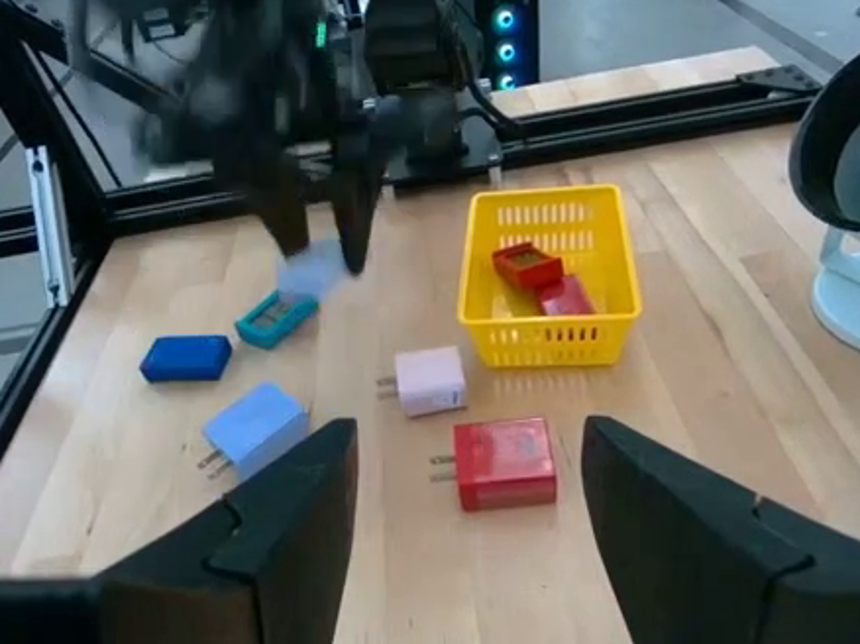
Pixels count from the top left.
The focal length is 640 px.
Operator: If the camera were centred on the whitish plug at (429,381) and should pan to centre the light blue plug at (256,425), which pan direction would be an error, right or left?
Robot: right
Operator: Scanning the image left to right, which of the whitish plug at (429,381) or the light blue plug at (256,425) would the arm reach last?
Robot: the whitish plug
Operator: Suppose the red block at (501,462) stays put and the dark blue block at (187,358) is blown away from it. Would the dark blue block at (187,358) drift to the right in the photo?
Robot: no
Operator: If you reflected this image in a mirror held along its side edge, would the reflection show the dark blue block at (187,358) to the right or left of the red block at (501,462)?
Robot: right
